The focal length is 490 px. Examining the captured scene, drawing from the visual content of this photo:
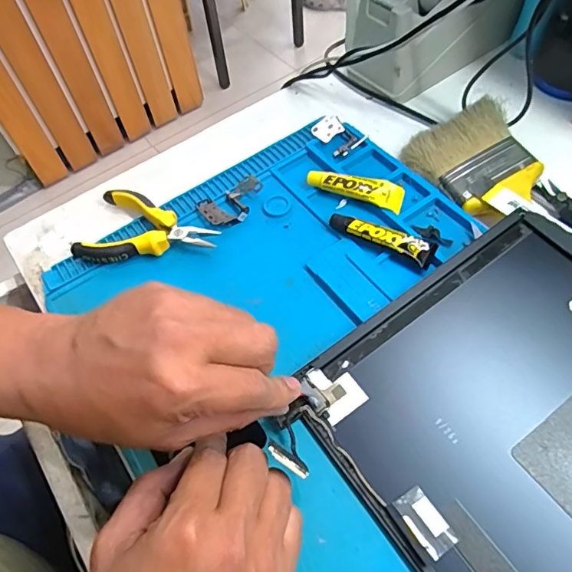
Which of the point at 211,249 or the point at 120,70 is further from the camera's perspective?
the point at 120,70

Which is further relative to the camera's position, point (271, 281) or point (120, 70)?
point (120, 70)

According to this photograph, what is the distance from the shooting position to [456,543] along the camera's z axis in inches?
10.75

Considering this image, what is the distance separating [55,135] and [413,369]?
1497 mm

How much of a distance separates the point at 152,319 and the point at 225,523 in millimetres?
107

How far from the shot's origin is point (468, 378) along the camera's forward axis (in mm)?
326

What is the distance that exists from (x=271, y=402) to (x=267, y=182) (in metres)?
0.241

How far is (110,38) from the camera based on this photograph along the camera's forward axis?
4.773 ft

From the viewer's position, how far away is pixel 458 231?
40.5cm

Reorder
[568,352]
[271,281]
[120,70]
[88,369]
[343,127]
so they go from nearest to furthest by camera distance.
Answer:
[88,369] < [568,352] < [271,281] < [343,127] < [120,70]

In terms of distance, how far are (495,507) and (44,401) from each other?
0.846 ft

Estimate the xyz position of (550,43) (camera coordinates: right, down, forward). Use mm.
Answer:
(259, -237, 475)

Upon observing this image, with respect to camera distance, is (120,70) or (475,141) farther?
(120,70)

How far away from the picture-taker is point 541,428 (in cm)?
30.3

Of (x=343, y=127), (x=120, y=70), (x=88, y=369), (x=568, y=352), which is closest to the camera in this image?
(x=88, y=369)

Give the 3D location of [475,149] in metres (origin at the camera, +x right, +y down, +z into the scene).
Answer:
(0.165, -0.119, 0.421)

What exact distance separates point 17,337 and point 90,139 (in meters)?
1.441

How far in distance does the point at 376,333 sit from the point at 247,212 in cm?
16.1

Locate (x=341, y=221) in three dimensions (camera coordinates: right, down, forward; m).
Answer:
(0.046, -0.054, 0.404)

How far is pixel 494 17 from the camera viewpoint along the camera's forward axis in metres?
0.495

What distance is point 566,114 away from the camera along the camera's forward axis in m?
0.477

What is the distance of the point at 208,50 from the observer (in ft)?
6.133

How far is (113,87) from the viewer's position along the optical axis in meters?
1.515
